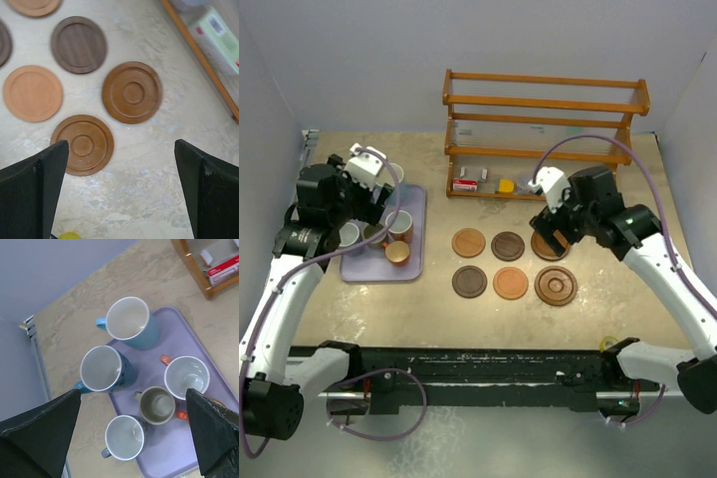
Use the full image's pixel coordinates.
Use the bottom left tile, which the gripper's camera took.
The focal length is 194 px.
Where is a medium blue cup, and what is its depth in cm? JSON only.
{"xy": [125, 437], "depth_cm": 34.7}
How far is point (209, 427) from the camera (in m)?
0.10
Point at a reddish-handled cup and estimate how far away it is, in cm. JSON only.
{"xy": [186, 376], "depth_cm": 37.5}
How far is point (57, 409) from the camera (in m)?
0.11
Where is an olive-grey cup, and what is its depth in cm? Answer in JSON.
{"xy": [157, 405], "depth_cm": 38.6}
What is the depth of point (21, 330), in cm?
60.3
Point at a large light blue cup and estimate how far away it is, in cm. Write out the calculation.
Position in the image: (131, 321)
Opposite edges: (111, 306), (158, 340)
Apparent span = sqrt((158 - 111)**2 + (340 - 306)**2) = 58 px
Actual span ~ 11.8 cm
Depth = focal length * actual span / apparent span = 194 * 11.8 / 58 = 39.5 cm
